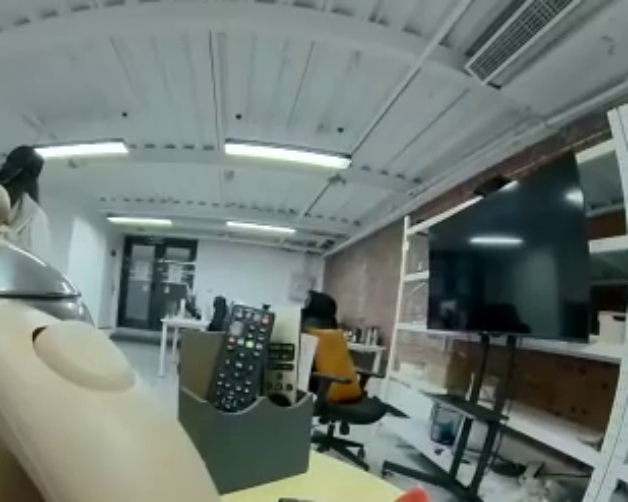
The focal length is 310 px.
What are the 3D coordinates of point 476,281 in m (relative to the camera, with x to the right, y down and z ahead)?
(0.902, 0.127, 1.747)

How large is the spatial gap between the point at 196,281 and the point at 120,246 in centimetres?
148.8

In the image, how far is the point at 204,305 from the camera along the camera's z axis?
15.889ft

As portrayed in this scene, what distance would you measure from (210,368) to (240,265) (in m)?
5.010

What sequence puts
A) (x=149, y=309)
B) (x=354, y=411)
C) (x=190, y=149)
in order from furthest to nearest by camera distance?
(x=149, y=309)
(x=190, y=149)
(x=354, y=411)

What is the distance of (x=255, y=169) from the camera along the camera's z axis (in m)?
4.121

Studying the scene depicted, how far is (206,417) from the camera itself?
0.245m

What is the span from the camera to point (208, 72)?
2508mm

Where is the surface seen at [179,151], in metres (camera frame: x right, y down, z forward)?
(-1.565, -1.317, 3.674)

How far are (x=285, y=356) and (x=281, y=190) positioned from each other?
15.498 ft

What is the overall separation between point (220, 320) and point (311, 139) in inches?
103.34

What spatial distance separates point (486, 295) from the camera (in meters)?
1.648

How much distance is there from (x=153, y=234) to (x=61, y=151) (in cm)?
238.7

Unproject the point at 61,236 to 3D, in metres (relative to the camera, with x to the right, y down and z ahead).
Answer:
(-3.860, -0.493, 3.889)

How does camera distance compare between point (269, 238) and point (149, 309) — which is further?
point (269, 238)

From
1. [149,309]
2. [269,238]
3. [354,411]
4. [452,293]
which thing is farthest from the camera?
[269,238]

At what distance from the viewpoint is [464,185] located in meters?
3.346

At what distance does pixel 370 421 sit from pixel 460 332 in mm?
743

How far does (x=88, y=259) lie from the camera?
4.202 m

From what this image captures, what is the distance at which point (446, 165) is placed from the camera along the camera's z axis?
384.4 centimetres

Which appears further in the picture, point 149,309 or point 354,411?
point 149,309

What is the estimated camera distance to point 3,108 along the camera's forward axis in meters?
2.212

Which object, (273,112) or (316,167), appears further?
(316,167)
